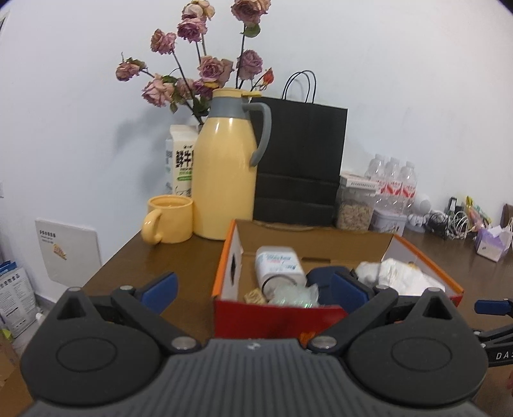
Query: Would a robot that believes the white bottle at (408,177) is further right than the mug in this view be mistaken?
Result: No
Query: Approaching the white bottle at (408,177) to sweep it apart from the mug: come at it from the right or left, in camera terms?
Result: Left
